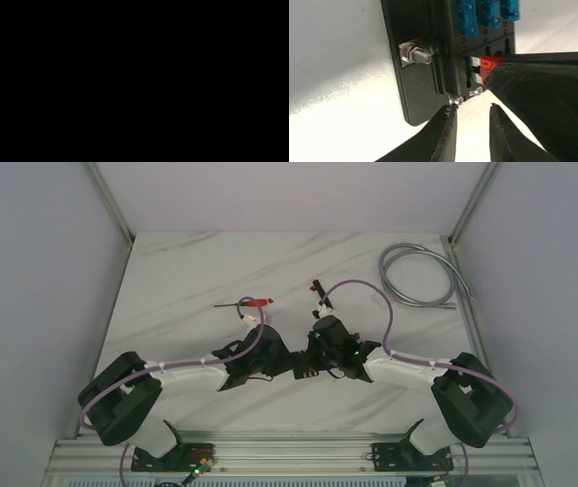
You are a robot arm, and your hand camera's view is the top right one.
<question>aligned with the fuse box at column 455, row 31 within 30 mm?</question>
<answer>yes</answer>
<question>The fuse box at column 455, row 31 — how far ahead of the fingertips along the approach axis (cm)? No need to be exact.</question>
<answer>3 cm</answer>
